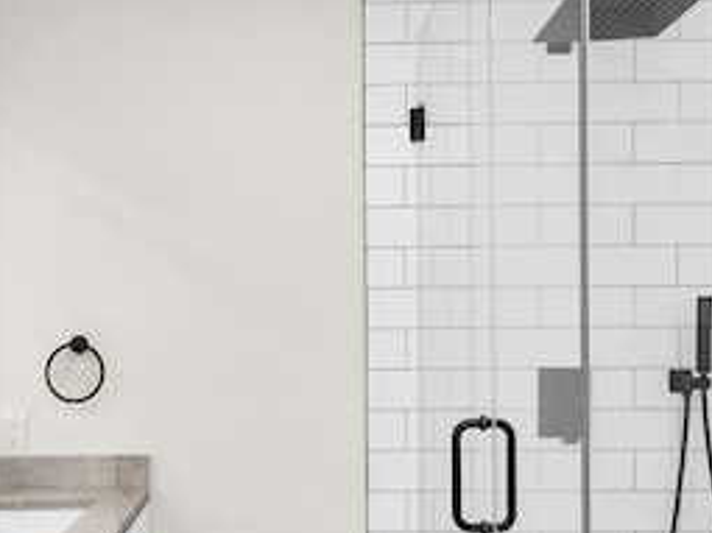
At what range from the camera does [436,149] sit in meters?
2.43

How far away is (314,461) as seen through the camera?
2.71 m

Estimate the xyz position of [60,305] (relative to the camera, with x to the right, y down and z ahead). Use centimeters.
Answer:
(-90, 12, 266)

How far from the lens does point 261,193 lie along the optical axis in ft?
9.06

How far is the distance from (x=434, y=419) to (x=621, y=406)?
1.17 m

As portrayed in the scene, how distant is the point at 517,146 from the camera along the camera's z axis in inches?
64.4

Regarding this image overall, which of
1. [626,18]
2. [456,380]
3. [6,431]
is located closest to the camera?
[626,18]

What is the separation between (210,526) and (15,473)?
0.61 metres

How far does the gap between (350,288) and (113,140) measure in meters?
0.85

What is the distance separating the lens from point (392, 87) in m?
2.83

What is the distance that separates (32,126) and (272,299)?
35.3 inches

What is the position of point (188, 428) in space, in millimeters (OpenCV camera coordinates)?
(-510, 491, 2679)

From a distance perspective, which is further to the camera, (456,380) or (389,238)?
(389,238)

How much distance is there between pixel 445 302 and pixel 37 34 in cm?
149

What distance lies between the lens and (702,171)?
1.33 m

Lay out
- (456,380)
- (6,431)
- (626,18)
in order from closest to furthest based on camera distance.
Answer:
(626,18) → (456,380) → (6,431)

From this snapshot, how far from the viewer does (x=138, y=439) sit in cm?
266

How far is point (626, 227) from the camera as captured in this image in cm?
133

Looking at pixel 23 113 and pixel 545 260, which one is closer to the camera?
pixel 545 260

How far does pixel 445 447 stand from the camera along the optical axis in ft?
7.56

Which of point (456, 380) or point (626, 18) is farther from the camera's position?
point (456, 380)

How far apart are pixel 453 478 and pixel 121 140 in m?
1.44

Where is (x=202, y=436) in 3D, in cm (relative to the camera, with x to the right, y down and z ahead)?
(-47, 52, 268)
